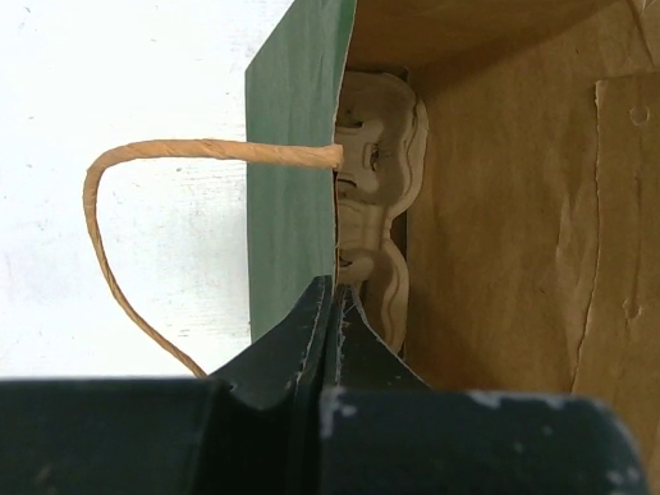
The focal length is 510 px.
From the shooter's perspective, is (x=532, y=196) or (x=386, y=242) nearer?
(x=532, y=196)

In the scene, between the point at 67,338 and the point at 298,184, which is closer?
the point at 298,184

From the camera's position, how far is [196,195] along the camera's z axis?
0.400 metres

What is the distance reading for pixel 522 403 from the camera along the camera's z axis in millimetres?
33

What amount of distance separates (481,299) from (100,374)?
30.8 cm

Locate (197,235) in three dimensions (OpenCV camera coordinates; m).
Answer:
(-0.105, -0.009, 0.404)

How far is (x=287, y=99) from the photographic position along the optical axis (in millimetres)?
186

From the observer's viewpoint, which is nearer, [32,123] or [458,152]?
[458,152]

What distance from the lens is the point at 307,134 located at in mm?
157

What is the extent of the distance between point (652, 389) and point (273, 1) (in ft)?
1.185

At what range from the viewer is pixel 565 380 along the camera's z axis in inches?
8.45

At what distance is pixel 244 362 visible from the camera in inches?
3.42

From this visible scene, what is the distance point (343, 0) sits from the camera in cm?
13.8

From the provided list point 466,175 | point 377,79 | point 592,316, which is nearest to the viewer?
point 592,316

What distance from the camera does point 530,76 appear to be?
8.88 inches

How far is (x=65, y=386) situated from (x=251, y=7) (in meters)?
0.406

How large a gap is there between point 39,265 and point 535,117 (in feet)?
1.210

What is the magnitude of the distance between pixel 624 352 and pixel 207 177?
1.026 feet

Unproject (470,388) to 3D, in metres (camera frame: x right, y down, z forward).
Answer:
(0.079, 0.079, 0.283)

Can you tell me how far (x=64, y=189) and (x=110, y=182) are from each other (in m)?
0.035

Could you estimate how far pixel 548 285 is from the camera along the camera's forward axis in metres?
0.224

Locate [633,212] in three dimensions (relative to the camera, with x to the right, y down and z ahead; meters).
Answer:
(0.113, -0.013, 0.182)

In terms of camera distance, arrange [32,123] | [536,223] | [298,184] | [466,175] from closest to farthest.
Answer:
[298,184], [536,223], [466,175], [32,123]
